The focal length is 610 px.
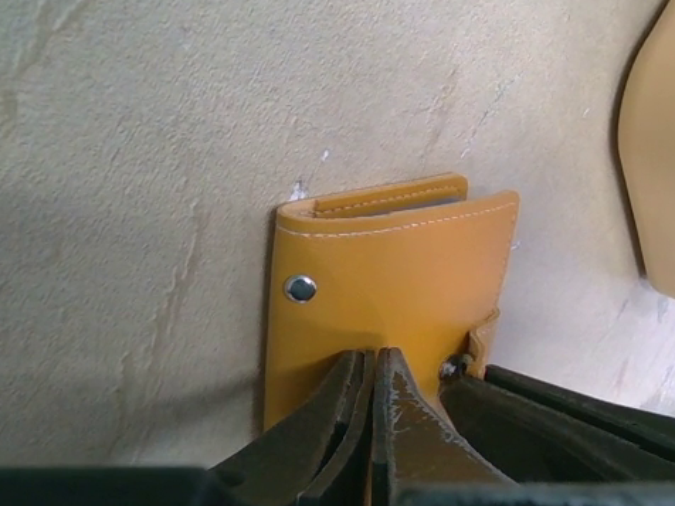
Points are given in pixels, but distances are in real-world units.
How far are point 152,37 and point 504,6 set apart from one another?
10.5 centimetres

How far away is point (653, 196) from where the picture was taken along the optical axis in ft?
0.82

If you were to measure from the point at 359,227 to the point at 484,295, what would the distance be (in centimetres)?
5.4

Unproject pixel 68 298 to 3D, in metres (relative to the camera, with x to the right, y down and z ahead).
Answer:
(-0.046, 0.008, 0.111)

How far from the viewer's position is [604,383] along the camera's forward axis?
35.0 cm

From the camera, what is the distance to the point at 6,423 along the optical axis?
11.1 cm

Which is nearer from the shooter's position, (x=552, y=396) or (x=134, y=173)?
(x=134, y=173)

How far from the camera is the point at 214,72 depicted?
0.380 ft

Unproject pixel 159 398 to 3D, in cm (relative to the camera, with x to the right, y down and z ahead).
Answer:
(-3.7, 3.1, 13.1)

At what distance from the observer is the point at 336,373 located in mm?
119

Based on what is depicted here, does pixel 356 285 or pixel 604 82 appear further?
pixel 604 82

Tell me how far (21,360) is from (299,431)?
5.2cm

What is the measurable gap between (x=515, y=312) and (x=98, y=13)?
0.18 m

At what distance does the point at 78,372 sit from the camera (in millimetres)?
117

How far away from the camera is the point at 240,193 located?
128mm

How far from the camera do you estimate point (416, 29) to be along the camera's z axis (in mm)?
147

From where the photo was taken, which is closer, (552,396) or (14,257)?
(14,257)

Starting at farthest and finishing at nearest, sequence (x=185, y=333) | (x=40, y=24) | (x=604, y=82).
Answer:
(x=604, y=82)
(x=185, y=333)
(x=40, y=24)

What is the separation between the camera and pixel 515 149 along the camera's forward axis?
0.20m

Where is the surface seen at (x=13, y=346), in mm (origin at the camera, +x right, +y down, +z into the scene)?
(-54, 16, 108)

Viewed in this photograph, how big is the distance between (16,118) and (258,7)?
47 millimetres

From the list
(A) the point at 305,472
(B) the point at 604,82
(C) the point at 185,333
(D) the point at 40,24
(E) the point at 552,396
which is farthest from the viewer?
(B) the point at 604,82

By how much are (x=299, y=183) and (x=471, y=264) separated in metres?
0.05
